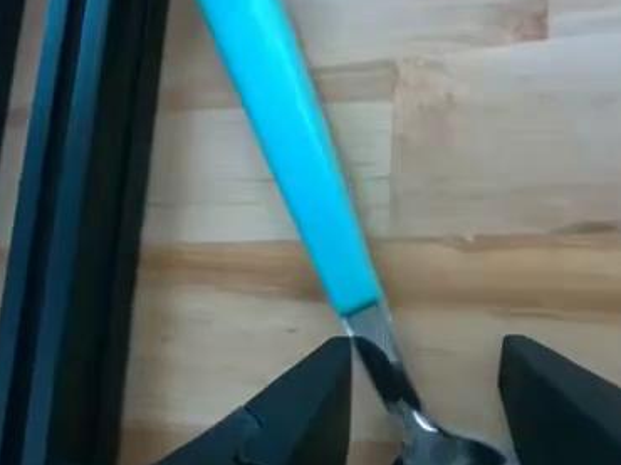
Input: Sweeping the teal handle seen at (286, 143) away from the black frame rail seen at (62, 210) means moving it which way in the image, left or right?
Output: right
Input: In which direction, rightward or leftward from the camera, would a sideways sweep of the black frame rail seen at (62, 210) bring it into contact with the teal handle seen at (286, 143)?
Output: rightward
